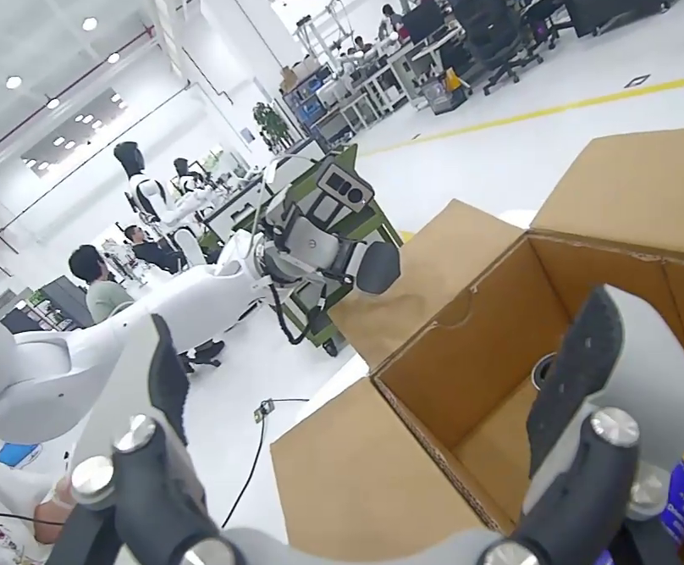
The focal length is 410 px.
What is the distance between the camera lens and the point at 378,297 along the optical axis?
48.6cm

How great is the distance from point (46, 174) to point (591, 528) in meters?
7.621

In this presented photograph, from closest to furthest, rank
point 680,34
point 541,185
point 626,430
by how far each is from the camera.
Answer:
point 626,430 → point 541,185 → point 680,34

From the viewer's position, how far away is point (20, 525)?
65.5 centimetres

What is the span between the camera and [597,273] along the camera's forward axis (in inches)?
14.17

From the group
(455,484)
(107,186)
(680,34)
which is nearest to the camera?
(455,484)

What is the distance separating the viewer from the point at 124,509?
0.224 ft

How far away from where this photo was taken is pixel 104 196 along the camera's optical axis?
19.983 ft

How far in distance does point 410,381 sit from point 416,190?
279.9 cm

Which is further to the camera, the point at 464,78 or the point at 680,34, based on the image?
the point at 464,78

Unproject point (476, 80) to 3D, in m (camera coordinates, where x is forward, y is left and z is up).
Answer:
(4.248, -1.404, 2.176)

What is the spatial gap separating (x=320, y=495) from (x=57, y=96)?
7651 mm

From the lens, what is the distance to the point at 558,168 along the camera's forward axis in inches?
80.03

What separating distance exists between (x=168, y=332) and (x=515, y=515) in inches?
15.15

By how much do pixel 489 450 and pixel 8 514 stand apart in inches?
30.43

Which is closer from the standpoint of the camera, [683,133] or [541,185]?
[683,133]

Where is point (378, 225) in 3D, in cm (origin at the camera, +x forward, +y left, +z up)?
(181.1, -14.6, 25.5)

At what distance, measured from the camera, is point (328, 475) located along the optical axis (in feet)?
1.106

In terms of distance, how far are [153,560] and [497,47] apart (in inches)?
180.89

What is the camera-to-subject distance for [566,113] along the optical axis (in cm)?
255.1

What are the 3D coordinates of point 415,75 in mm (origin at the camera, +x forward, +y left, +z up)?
(4568, -793, 2359)

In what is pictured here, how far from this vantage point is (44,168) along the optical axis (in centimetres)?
606.6

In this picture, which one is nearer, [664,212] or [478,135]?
[664,212]
